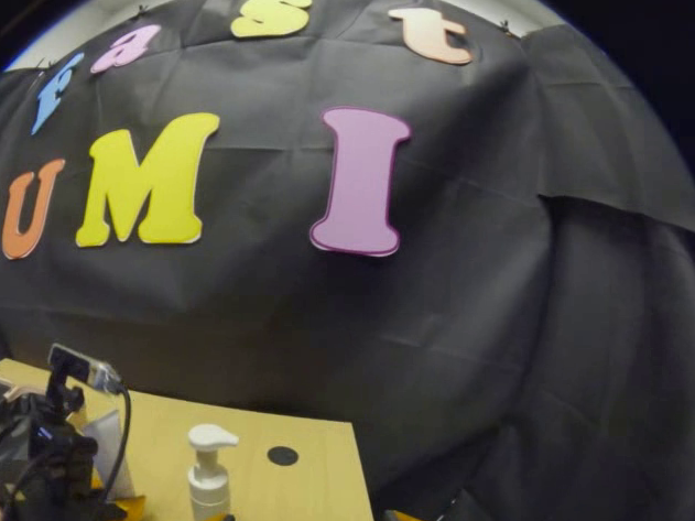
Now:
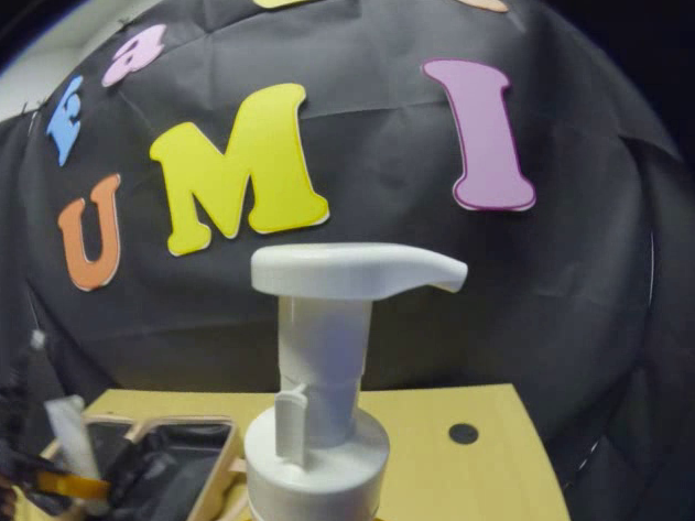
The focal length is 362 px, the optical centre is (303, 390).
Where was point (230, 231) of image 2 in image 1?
[123, 235]
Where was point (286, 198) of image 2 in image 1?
[171, 216]
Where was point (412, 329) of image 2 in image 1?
[247, 355]
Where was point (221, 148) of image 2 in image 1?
[139, 160]
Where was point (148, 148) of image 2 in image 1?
[90, 144]
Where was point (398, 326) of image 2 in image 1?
[234, 350]
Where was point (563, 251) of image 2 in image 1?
[415, 301]
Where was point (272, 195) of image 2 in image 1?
[161, 210]
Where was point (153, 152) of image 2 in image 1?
[92, 149]
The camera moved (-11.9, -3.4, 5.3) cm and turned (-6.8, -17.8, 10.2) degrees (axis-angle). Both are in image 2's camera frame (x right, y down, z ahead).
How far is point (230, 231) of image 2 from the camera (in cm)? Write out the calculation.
In image 1: (123, 235)
Lens distortion: too large to triangulate
Depth ~ 63.5 cm
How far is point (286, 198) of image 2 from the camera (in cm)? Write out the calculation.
In image 1: (171, 216)
Lens distortion: too large to triangulate
Depth ~ 57.2 cm
